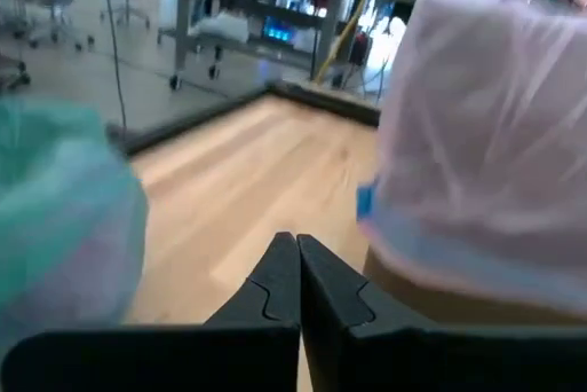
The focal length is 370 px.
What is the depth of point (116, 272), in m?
0.223
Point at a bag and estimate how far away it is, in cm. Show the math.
Location: (494, 204)
Edge pixels: (487, 296), (545, 12)
Span in the image = √((545 - 487)² + (296 - 12)²) = 290 px
Real span ≈ 13.1 cm
Depth = focal length · real span / span in the image = 370 · 13.1 / 290 = 16.7 cm
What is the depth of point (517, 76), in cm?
15.2
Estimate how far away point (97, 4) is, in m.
4.304
